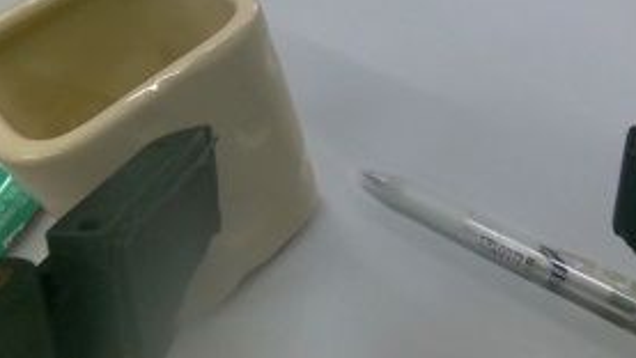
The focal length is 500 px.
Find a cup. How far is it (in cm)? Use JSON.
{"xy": [129, 58], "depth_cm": 19.9}
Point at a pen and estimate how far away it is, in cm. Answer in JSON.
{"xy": [616, 297], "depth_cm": 18.5}
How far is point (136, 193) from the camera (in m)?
0.072
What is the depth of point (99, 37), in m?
0.186
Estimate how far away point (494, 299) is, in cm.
18.9
